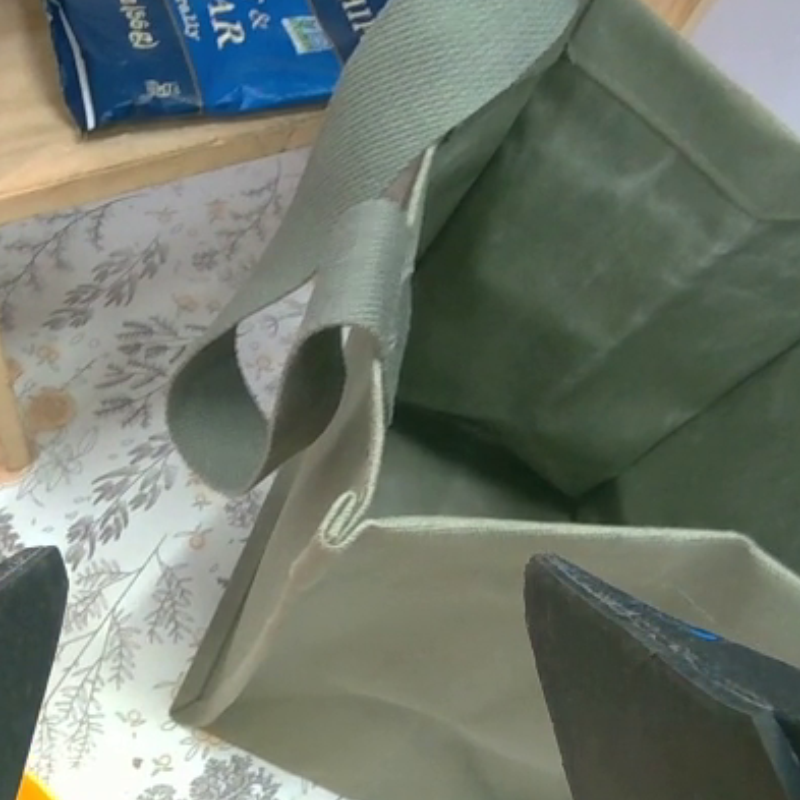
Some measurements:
Along the camera's viewing axis, the blue packet is 12.0 inches out.
The arm's lateral step to align the jaws with the blue packet is 2.3 inches to the left.
